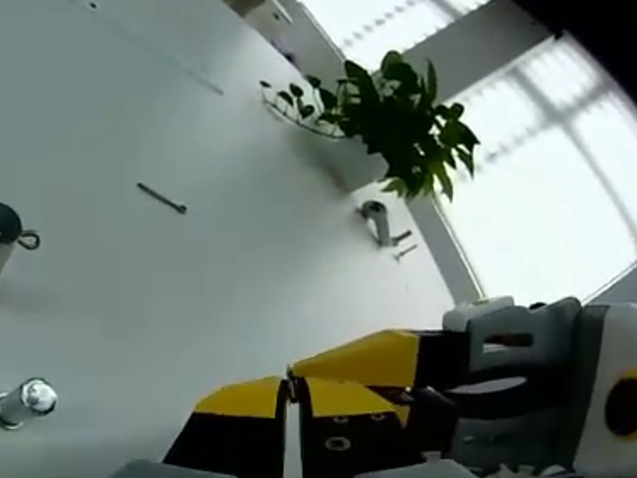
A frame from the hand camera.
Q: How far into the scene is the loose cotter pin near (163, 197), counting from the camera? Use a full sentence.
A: From the lens, the loose cotter pin near (163, 197) is about 0.29 m away.
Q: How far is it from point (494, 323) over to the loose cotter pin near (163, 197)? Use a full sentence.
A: In the real scene, point (494, 323) and the loose cotter pin near (163, 197) are separated by 0.27 m, point to point.
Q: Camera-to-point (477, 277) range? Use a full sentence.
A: From the viewpoint of this photo, point (477, 277) is 2.32 m away.
